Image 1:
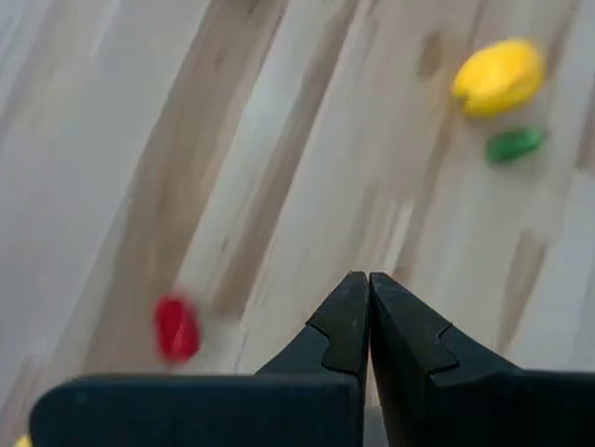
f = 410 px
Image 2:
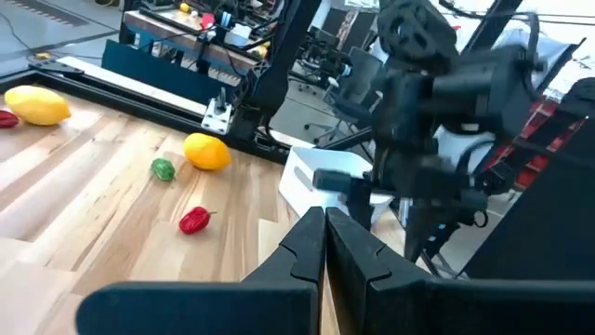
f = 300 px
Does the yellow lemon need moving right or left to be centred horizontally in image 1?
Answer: Left
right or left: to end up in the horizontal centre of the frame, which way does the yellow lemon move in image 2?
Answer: Right
